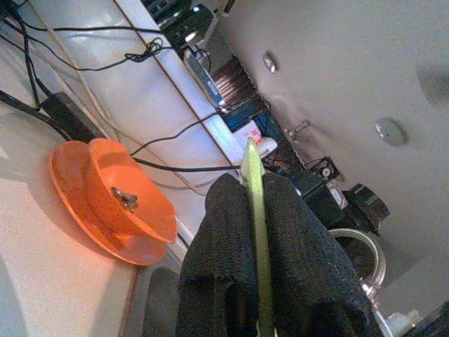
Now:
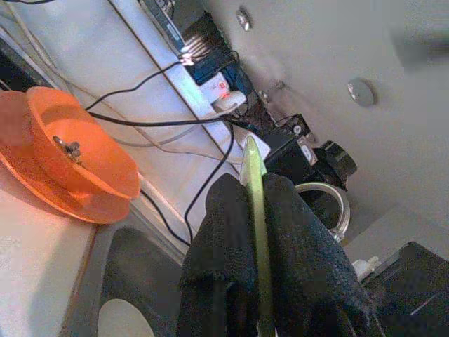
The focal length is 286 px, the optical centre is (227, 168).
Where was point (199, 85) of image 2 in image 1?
[233, 132]
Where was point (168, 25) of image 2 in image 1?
[209, 82]
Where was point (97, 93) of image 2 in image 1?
[141, 140]
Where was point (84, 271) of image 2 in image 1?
[128, 312]
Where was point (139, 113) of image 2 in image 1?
[177, 158]
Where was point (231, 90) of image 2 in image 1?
[262, 136]
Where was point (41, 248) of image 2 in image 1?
[94, 289]
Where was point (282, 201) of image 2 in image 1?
on the gripper
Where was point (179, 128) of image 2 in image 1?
[214, 173]
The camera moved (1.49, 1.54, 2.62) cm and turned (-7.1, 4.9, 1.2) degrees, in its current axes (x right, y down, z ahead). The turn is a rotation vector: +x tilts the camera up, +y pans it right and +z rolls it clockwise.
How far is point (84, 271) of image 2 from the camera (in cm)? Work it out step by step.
Match in image 1: (128, 312)
Lens distortion: small
Without the rotation = (128, 312) rotated by (7.1, -4.9, -1.2) degrees = (109, 276)
Parallax in x = 109 − 84 = 25 px
Pixels from centre = 109 − 227 = -118 px
Depth = (focal length × move right − pixels from centre × move ahead) / parallax = (286 × 1.49 − (-118) × 2.62) / 25 = (426.14 − (-309.16)) / 25 = 735.3 / 25 = 29.4 cm
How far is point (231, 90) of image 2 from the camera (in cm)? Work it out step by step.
Match in image 1: (262, 136)
Lens distortion: small
Without the rotation = (262, 136) rotated by (7.1, -4.9, -1.2) degrees = (237, 99)
Parallax in y = 99 − 90 = 9 px, too small to triangulate
Estimated depth ≈ 60.8 cm
